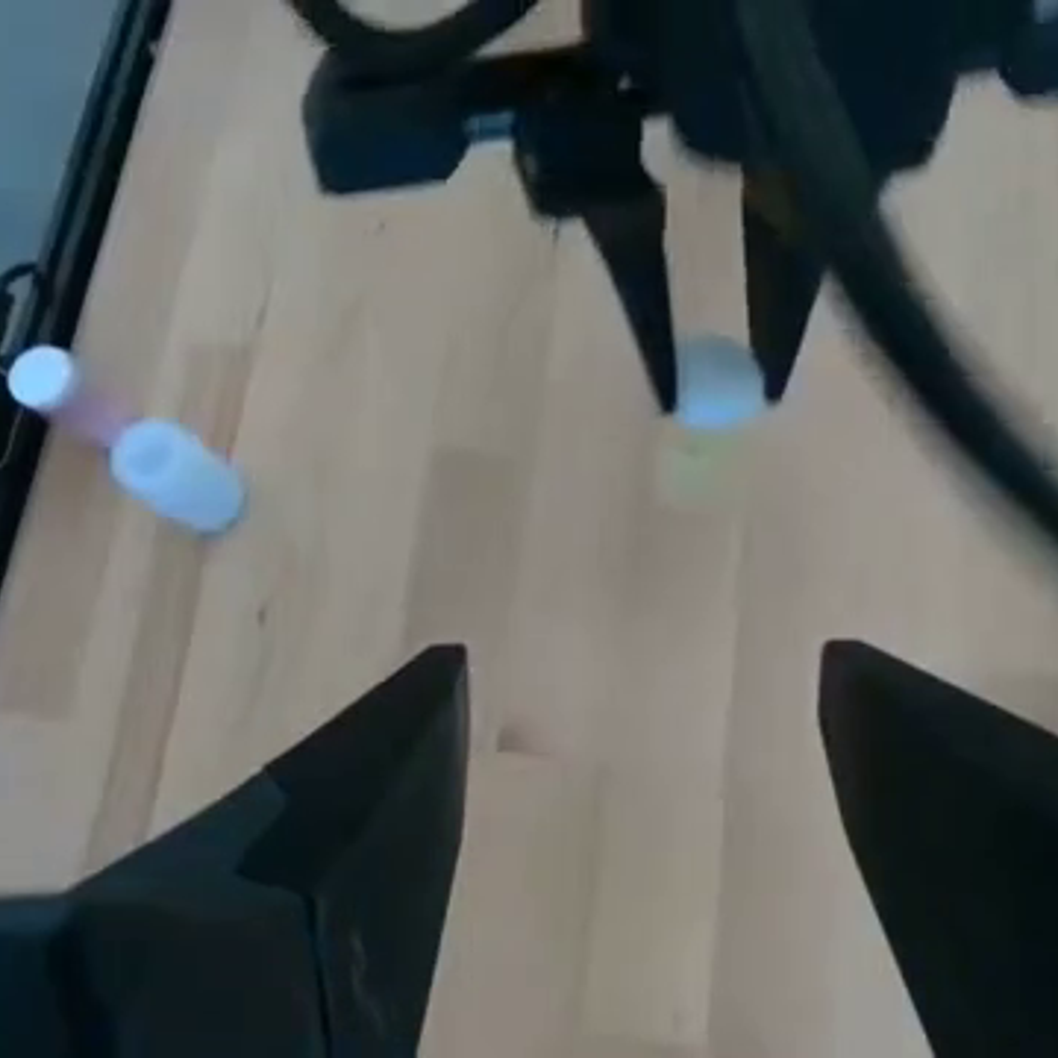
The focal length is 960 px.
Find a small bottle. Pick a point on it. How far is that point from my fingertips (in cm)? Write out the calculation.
Where the fingertips would meet: pixel (661, 692), depth: about 10.9 cm
Small bottle: pixel (171, 471), depth: about 38.2 cm
Forward = object depth - fingertip depth = 38.2 - 10.9 = 27.3 cm
Right of the fingertips: about -16.9 cm
Down from the fingertips: about -4.1 cm
Straight-line distance = sqrt(forward^2 + right^2 + down^2) = sqrt(27.3^2 + (-16.9)^2 + (-4.1)^2) = 32.4 cm
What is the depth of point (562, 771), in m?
0.393
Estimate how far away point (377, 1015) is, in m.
0.071
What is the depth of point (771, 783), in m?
0.387
